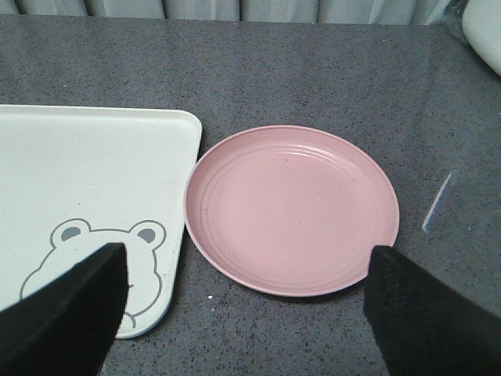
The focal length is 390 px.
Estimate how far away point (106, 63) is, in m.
0.57
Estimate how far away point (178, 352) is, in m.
0.30
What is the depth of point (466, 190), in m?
0.41
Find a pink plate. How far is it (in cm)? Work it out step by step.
Location: (290, 207)
Endpoints: (185, 210), (398, 210)
Apparent span = 398 - 185 = 213 px
True span ≈ 19.3 cm
Depth = focal length × true span / apparent span = 390 × 19.3 / 213 = 35.3 cm
